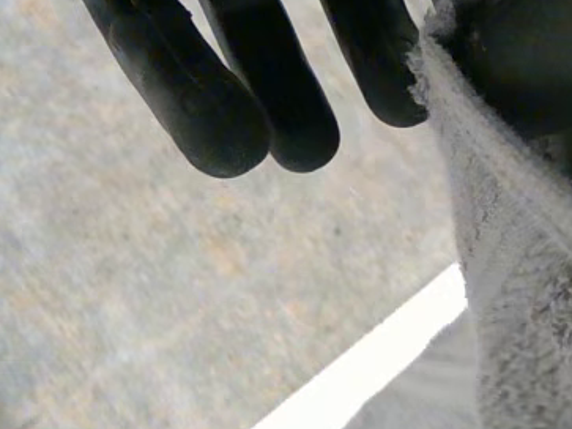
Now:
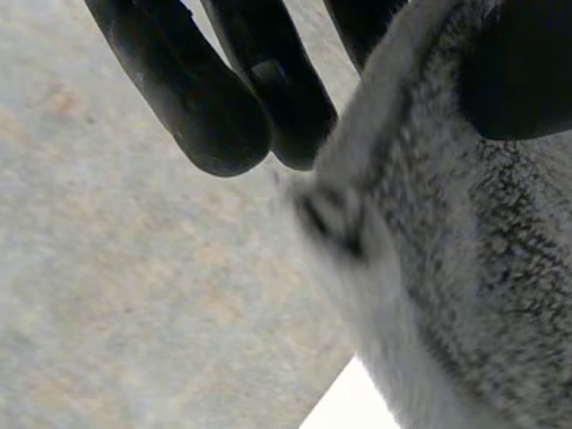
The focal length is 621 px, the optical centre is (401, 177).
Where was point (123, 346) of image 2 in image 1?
[112, 272]
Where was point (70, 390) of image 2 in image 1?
[48, 305]
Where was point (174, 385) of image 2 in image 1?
[155, 328]
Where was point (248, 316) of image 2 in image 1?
[249, 273]
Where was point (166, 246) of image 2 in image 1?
[179, 178]
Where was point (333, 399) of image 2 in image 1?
[318, 387]
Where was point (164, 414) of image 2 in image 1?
[138, 355]
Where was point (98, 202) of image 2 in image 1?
[120, 115]
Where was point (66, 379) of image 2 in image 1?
[47, 293]
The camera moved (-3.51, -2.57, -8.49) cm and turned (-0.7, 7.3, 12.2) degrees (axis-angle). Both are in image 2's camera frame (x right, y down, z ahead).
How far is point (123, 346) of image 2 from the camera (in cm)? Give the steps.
In image 1: (112, 272)
Lens distortion: small
Corrected for the turn = (112, 272) rotated by (0.7, -7.3, -12.2) degrees = (39, 342)
Disparity in x = 39 - 123 = -84 px
Pixels from centre = 39 - 401 = -362 px
Depth = (focal length × move right - pixels from centre × move ahead) / disparity = (621 × (-3.51) - (-362) × (-8.49)) / (-84) = (-2179.71 - 3073.38) / (-84) = -5253.09 / (-84) = 62.5 cm
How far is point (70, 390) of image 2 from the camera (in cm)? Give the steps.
In image 1: (48, 305)
Lens distortion: small
Corrected for the turn = (48, 305) rotated by (0.7, -7.3, -12.2) degrees = (-25, 394)
Disparity in x = -25 - 70 = -95 px
Pixels from centre = -25 - 401 = -426 px
Depth = (focal length × move right - pixels from centre × move ahead) / disparity = (621 × (-3.51) - (-426) × (-8.49)) / (-95) = (-2179.71 - 3616.74) / (-95) = -5796.45 / (-95) = 61.0 cm
